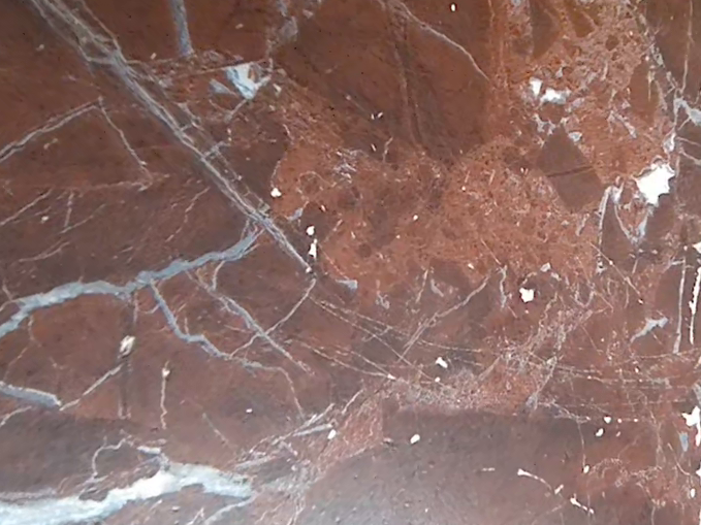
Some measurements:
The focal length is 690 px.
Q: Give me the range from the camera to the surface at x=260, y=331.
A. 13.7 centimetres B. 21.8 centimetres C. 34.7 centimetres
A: B
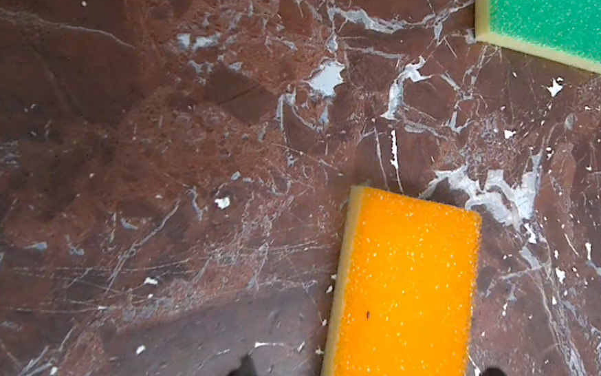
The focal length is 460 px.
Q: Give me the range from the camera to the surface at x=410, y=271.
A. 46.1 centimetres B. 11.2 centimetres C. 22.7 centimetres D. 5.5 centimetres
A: C
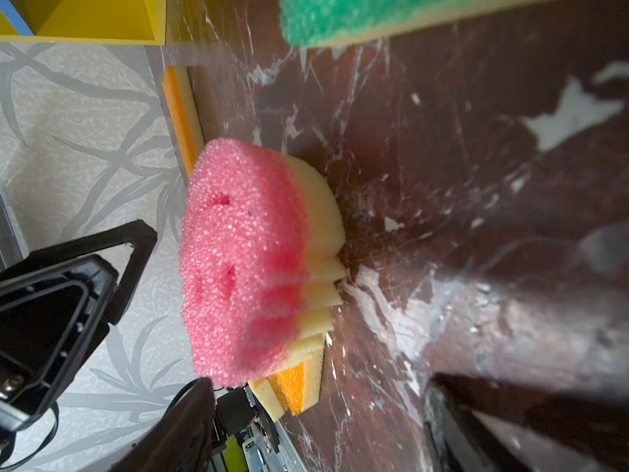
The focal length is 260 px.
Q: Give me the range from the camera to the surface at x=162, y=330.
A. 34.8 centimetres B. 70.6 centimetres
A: B
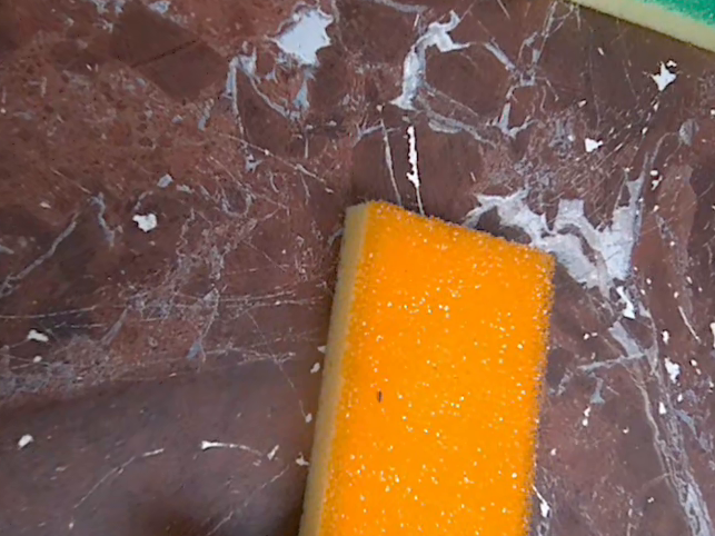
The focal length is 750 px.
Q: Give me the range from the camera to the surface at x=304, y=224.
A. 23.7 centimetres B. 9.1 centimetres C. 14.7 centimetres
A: A
